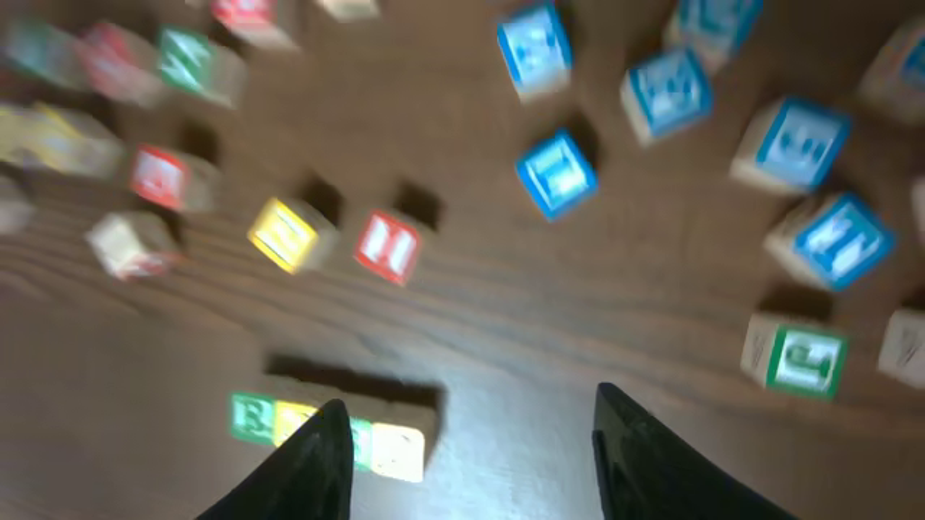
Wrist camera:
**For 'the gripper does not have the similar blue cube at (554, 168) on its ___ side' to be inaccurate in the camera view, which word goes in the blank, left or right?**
right

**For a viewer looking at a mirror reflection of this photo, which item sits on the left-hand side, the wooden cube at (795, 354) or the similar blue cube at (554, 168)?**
the wooden cube

